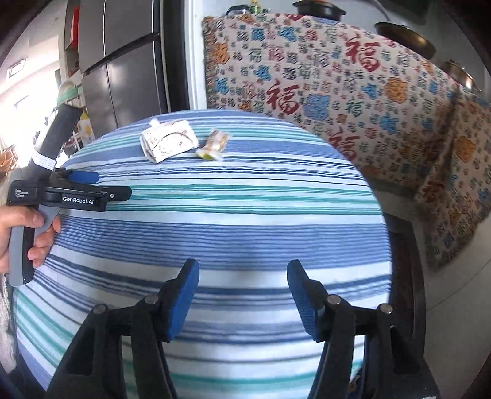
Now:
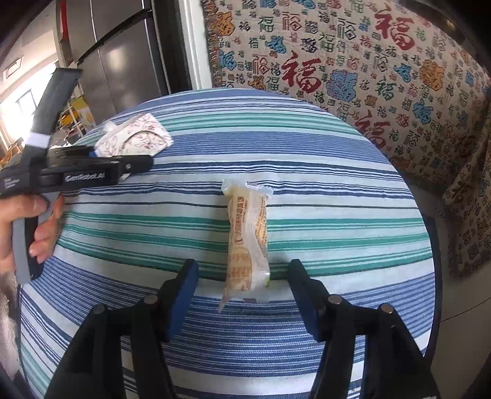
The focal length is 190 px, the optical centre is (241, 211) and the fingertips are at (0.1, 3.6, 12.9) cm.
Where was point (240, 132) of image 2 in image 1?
[232, 141]
